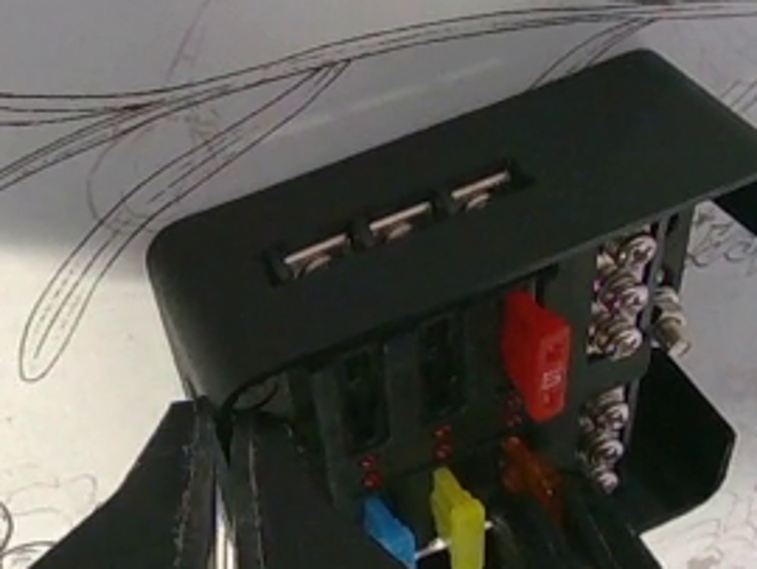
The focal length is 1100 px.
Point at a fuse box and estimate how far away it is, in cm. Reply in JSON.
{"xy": [452, 304], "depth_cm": 14.2}
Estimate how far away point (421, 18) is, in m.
0.150
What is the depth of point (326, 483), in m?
0.165
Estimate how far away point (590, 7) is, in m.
0.160
